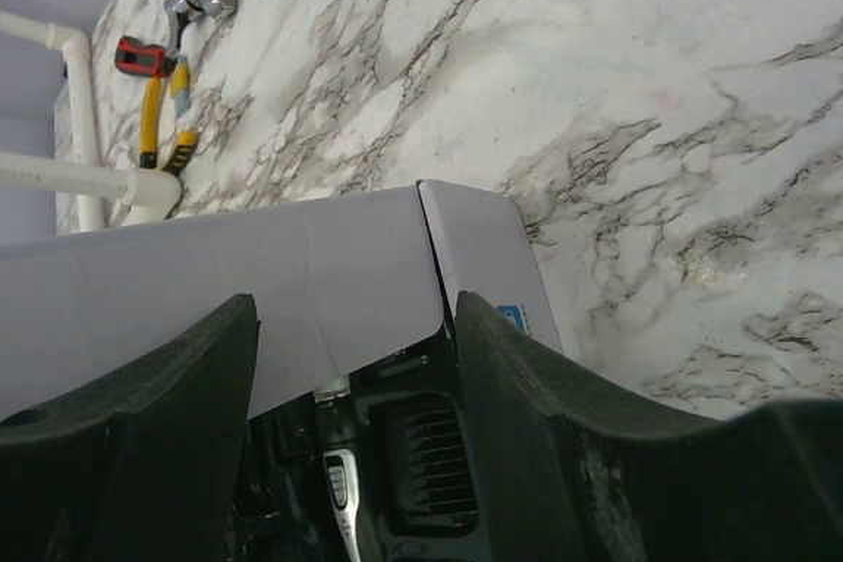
Query: Distance of the box seen at <355, 276> from the gripper fingertips? Reply in plain English.
Result: It measures 3.4 centimetres.
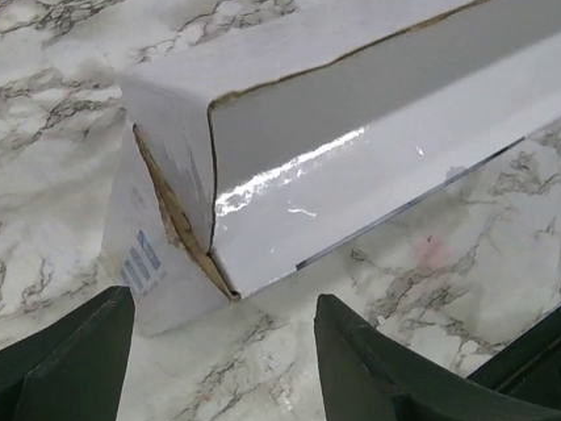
Query: Distance of the box seen at <292, 130> from the gripper fingertips? Reply in plain English.
Result: It measures 5.8 centimetres.
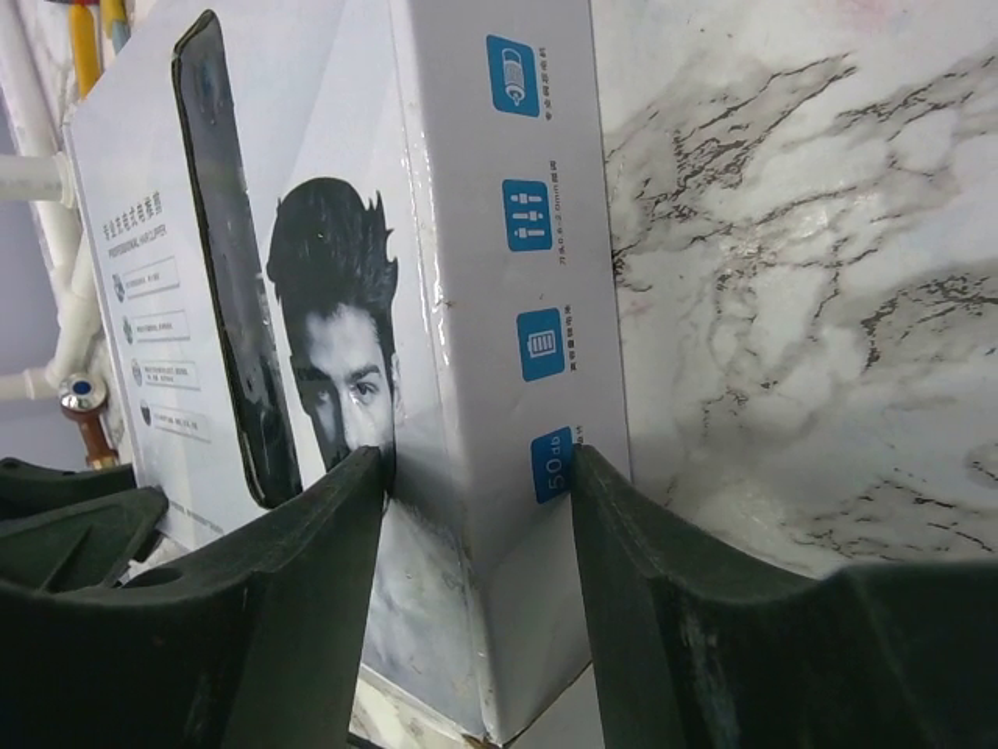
Query: Distance of the box seen at <345, 198> from the gripper fingertips? Reply in plain English.
Result: It measures 6.8 centimetres.
